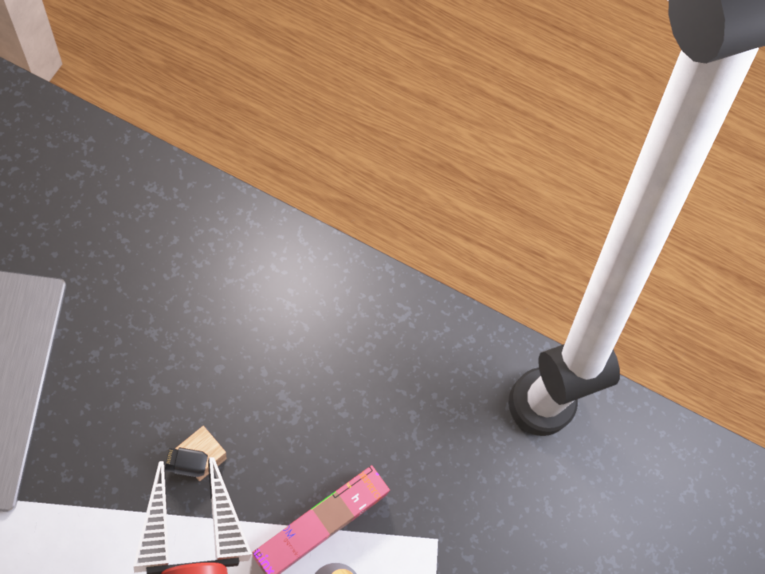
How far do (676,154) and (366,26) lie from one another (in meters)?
1.827

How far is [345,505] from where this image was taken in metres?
1.249

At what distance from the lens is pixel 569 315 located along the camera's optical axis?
7.675 feet

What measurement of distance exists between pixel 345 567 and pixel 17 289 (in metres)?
0.572

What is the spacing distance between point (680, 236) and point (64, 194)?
61.41 inches

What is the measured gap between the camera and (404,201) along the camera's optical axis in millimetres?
2392

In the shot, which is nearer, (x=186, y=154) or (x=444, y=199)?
(x=186, y=154)

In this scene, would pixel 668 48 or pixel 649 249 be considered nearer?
pixel 649 249

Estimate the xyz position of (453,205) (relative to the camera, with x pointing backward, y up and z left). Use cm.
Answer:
(-240.3, 19.3, -16.7)

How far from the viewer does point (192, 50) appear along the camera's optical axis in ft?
8.095

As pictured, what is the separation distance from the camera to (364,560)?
1.273m

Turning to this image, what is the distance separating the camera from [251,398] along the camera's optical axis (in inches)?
52.31

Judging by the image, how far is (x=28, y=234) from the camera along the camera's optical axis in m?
1.371

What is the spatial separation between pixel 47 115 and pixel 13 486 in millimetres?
524

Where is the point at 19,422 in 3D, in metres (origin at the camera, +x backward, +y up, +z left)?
(-1.271, -0.169, 0.455)

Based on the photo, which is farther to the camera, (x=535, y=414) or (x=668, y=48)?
(x=668, y=48)

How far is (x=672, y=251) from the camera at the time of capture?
2428 millimetres

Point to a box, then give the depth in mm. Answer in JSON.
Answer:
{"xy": [320, 522], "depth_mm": 1239}
